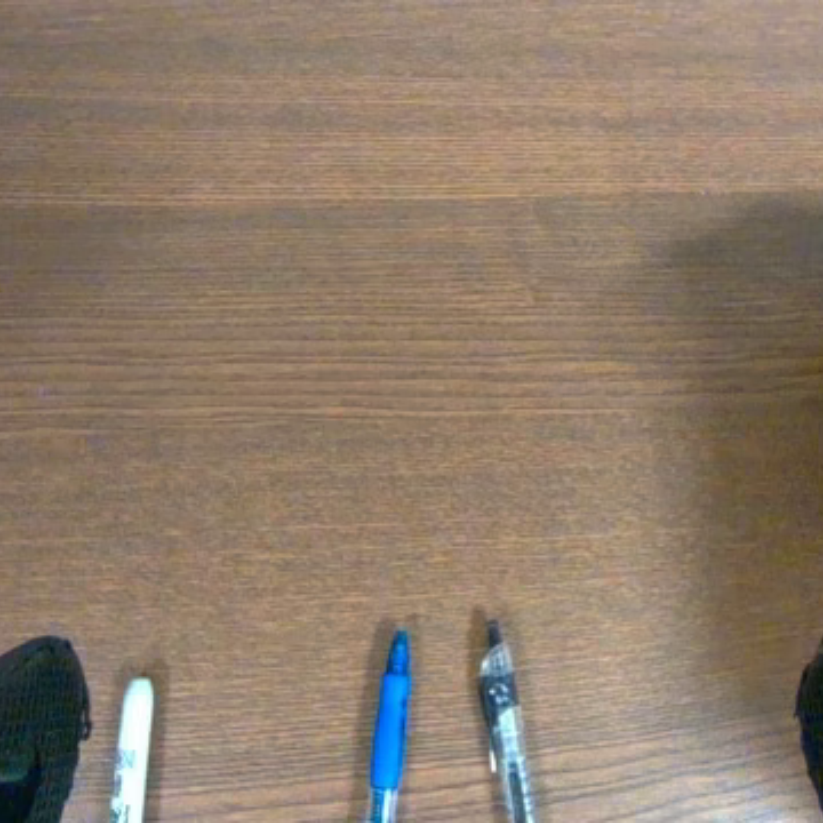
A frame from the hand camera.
For the white marker @ <129, 776> to come late in a sideways sweep across the picture, which side should the sweep start on, right or left?
right
If the image were rotated by two quarter turns, would the white marker @ <129, 776> sit on the left or right?
right
